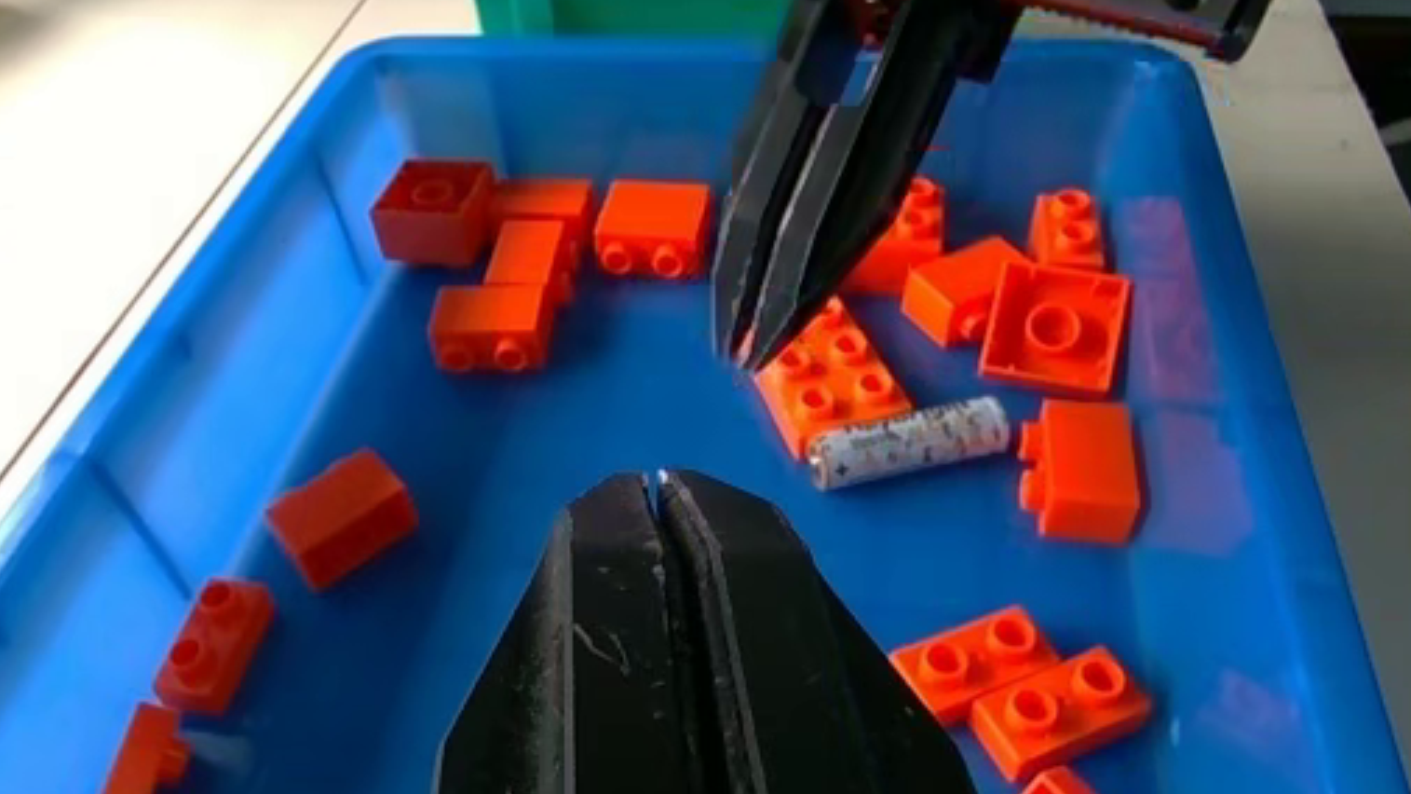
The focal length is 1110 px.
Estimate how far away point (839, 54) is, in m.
0.201
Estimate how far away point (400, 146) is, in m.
0.334
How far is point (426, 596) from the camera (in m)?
0.250
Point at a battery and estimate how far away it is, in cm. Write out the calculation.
Pixel: (906, 443)
Opposite edges: (809, 464), (1009, 421)
Apparent size = sqrt((1009 - 809)^2 + (464 - 421)^2) = 205 px
True size ≈ 4.7 cm
Distance from the camera = focal length * true size / apparent size = 1110 * 4.7 / 205 = 25.4 cm
